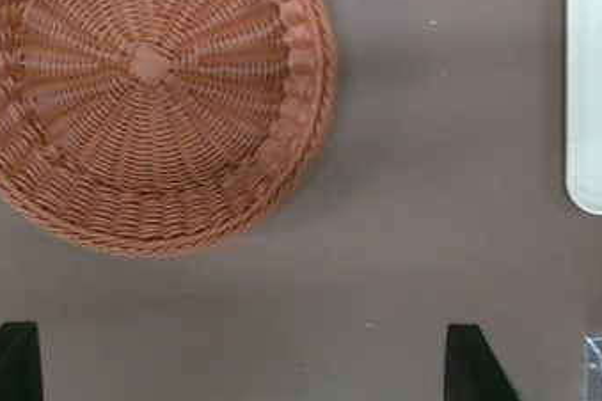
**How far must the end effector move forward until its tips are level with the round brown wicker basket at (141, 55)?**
I'd say 38.8 cm.

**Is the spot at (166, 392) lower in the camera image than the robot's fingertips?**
Yes.

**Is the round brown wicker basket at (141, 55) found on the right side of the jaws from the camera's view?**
no

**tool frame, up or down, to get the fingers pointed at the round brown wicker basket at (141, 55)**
It's up in the gripper's frame.

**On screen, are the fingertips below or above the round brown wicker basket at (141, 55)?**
The fingertips appear below the round brown wicker basket at (141, 55) in the image.

